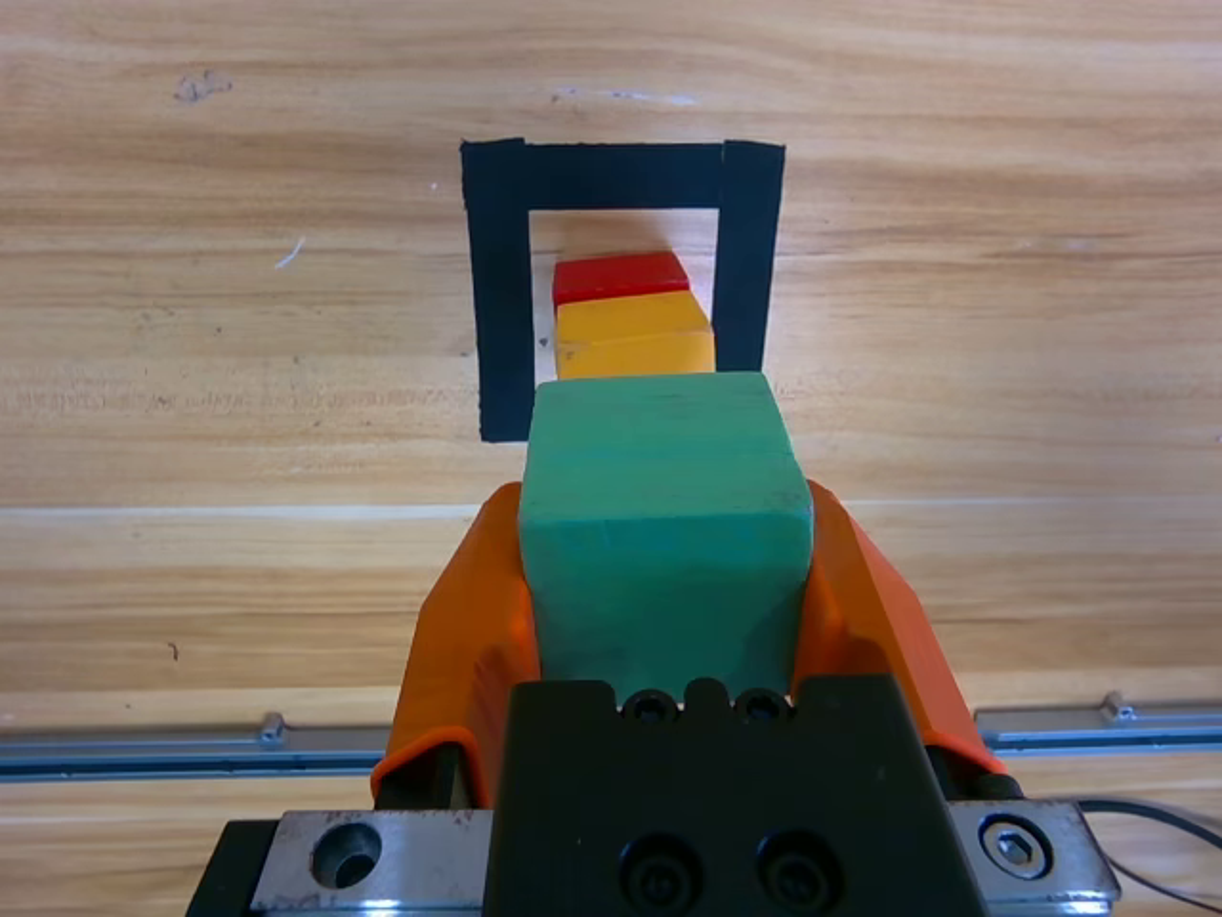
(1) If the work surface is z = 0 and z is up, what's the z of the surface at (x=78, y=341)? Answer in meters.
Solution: roughly 0.000 m
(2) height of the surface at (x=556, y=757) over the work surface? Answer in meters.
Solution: roughly 0.204 m
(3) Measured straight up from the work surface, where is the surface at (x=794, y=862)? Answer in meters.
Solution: roughly 0.215 m
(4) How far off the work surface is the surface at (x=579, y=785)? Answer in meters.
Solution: roughly 0.207 m
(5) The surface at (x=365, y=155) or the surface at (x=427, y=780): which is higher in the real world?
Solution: the surface at (x=427, y=780)
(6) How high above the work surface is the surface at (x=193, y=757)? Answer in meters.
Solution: roughly 0.015 m
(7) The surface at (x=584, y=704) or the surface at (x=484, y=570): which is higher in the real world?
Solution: the surface at (x=584, y=704)
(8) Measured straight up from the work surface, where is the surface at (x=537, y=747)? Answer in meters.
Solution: roughly 0.203 m
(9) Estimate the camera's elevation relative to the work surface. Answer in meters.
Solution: roughly 0.256 m
